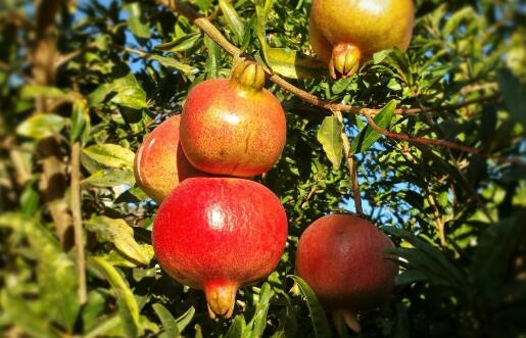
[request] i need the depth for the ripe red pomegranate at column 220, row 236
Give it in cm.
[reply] 65.7
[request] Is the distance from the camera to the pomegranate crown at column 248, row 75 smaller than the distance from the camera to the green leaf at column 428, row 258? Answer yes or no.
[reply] no
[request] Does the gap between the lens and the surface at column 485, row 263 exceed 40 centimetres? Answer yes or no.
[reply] yes
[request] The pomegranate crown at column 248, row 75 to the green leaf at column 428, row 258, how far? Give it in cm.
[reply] 20.7
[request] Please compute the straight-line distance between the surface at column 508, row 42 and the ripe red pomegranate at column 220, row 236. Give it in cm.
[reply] 26.3
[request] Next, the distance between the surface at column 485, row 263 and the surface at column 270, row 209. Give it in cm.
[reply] 21.8
